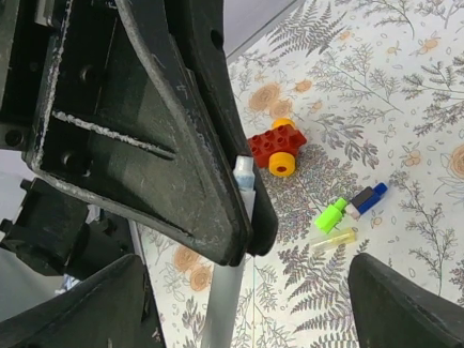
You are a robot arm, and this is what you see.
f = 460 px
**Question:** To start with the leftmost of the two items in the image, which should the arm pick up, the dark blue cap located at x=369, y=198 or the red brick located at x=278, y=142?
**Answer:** The red brick.

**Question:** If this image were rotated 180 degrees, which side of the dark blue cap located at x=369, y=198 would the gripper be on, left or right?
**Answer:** Right.

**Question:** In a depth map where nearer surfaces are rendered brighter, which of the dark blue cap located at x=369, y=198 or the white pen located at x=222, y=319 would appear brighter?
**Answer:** The white pen.

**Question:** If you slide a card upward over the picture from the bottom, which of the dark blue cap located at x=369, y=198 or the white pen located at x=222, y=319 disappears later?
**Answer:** The dark blue cap.

